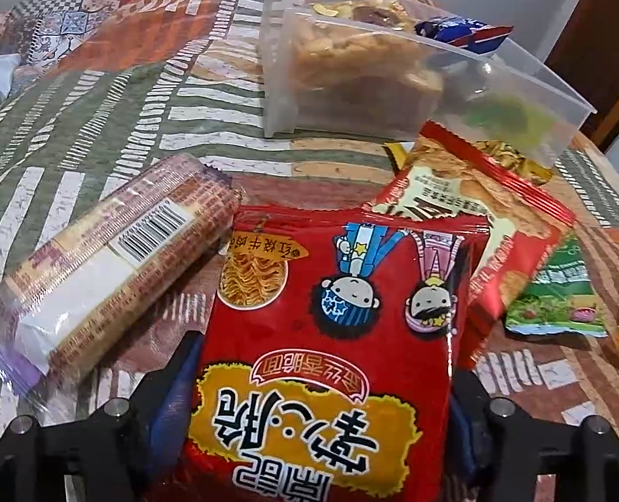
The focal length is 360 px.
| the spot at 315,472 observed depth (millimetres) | 71 |
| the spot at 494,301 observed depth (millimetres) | 106 |
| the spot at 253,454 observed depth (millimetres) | 73 |
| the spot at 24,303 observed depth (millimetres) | 84 |
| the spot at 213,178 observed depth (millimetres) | 144 |
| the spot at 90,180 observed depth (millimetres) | 146 |
